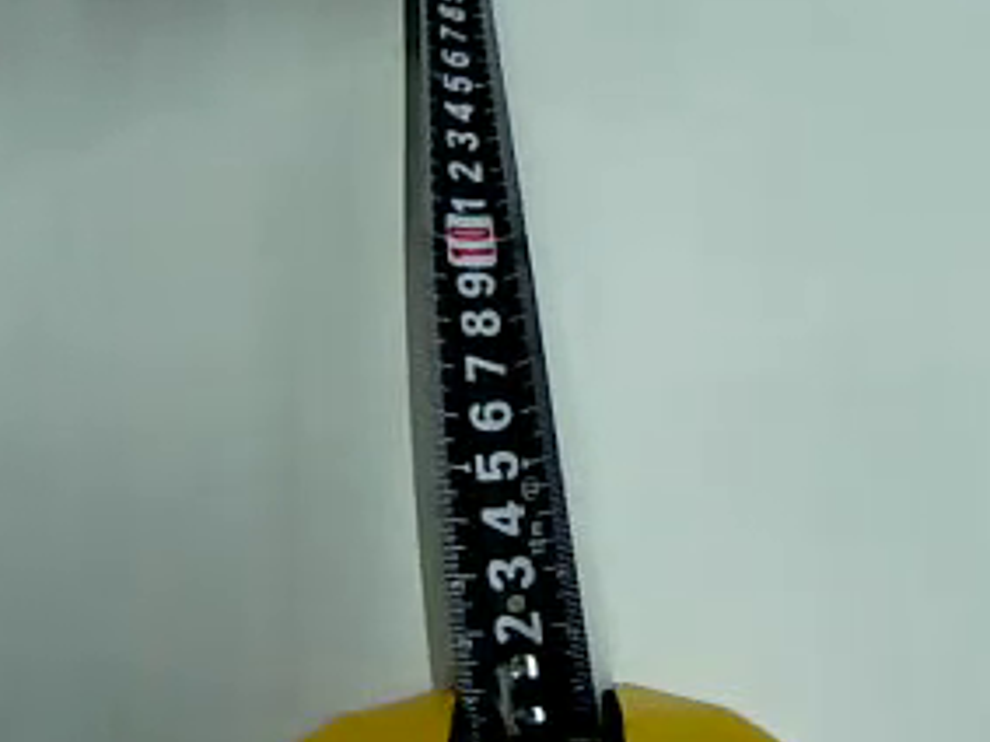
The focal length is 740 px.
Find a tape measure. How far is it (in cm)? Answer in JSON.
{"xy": [522, 684], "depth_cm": 11.2}
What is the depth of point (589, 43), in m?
0.21
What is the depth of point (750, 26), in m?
0.22
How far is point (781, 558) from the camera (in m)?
0.15
